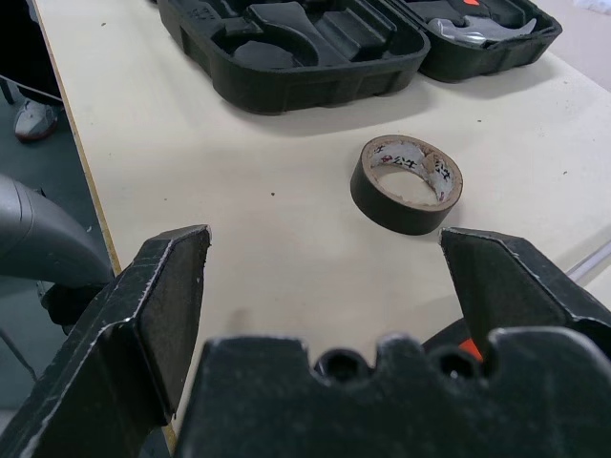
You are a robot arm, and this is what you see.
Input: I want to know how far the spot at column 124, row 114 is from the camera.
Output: approximately 18.2 cm
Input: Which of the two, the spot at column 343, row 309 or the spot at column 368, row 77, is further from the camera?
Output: the spot at column 368, row 77
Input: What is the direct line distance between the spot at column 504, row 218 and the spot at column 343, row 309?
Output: approximately 10.5 cm
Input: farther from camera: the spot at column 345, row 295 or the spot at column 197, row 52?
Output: the spot at column 197, row 52
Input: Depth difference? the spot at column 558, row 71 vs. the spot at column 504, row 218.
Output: approximately 13.0 cm
